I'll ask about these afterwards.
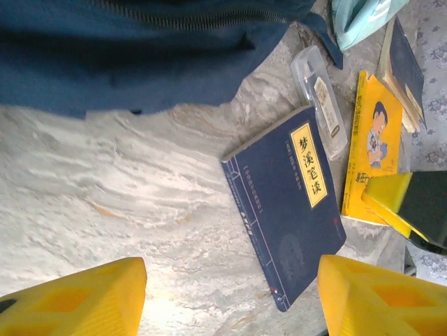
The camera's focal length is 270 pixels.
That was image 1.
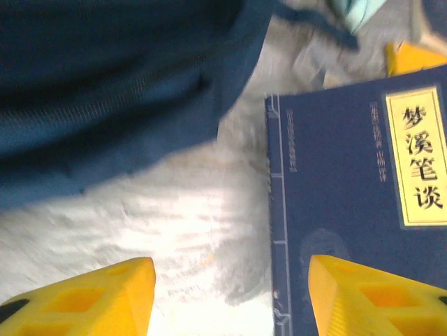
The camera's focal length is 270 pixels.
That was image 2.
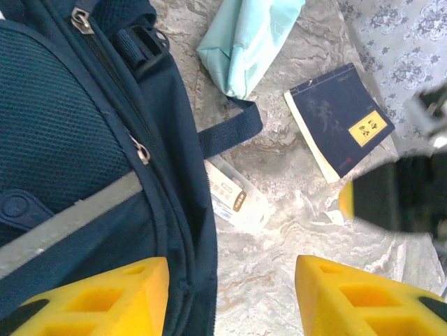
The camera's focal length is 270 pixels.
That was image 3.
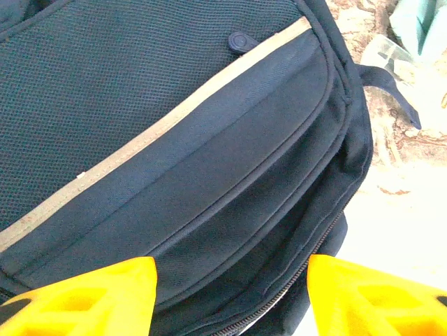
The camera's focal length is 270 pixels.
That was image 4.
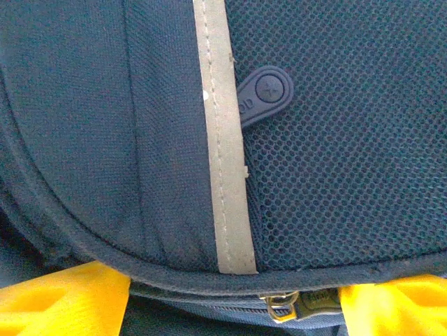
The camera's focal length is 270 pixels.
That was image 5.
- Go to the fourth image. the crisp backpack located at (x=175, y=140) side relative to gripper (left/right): Left
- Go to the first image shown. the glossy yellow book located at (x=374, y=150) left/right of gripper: Right
